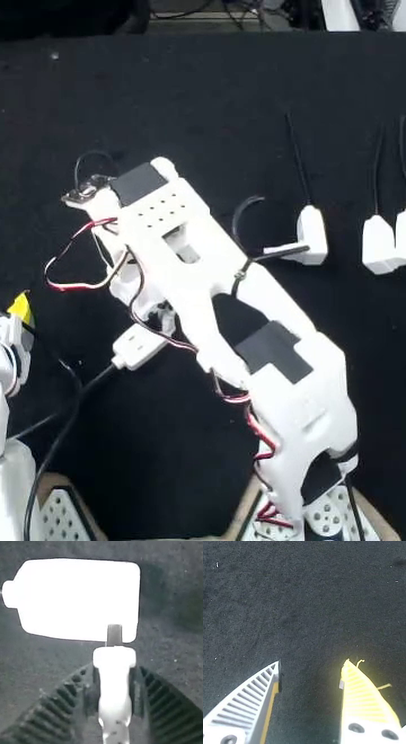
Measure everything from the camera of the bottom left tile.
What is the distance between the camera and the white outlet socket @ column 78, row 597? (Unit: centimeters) 12.8
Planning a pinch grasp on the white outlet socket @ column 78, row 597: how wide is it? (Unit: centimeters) 3.2
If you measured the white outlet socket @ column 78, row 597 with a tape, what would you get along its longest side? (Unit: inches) 2.1
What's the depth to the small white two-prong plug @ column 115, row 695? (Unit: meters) 0.124
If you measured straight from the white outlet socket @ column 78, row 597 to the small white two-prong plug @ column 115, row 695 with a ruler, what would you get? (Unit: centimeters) 3.9
